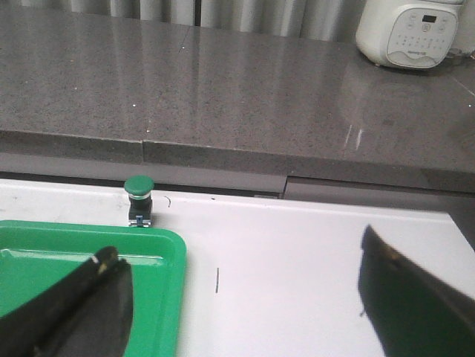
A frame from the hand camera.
Question: Before the grasp: does the green button fit within a 5 cm grip aperture? Answer yes or no.
Answer: Yes

Question: Depth reading at the green button?
Answer: Its depth is about 48.4 cm.

